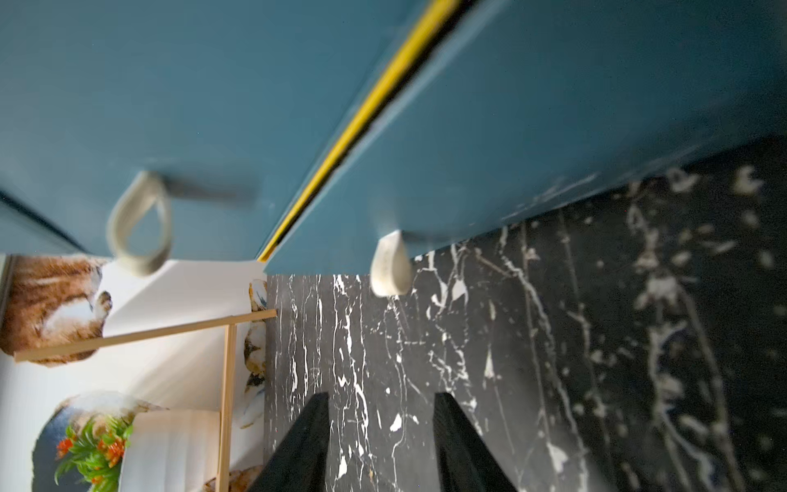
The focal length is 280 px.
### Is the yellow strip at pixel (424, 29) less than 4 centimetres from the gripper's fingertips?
No

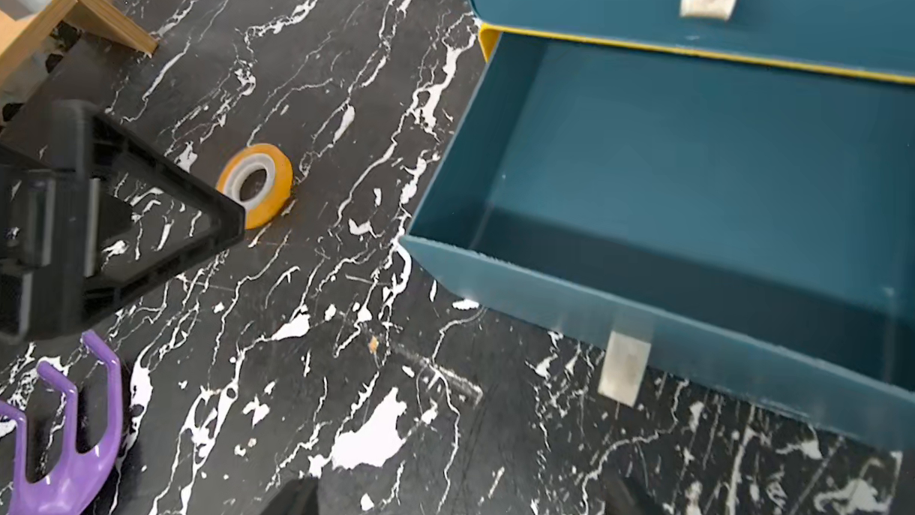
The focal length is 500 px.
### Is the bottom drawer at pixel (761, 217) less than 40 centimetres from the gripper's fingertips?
Yes

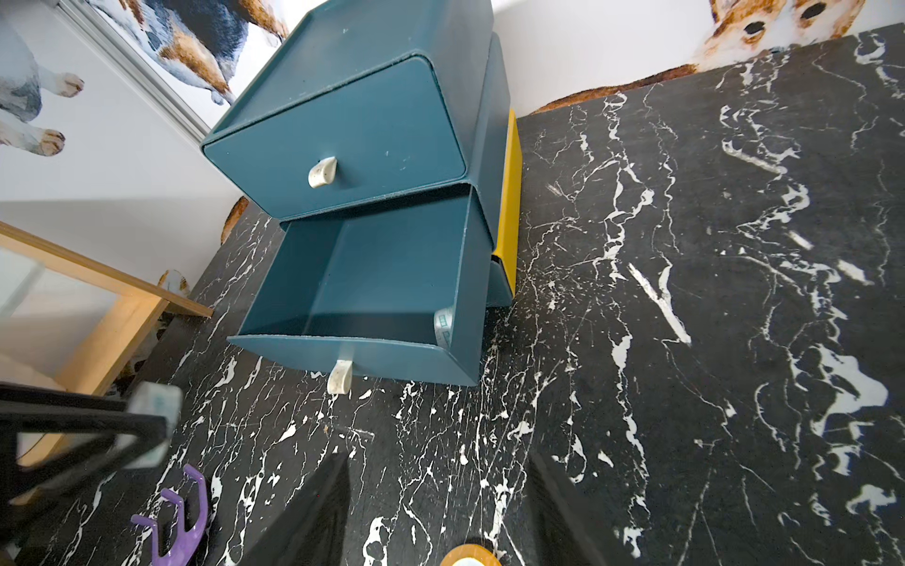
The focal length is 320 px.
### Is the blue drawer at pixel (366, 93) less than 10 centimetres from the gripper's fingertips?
No

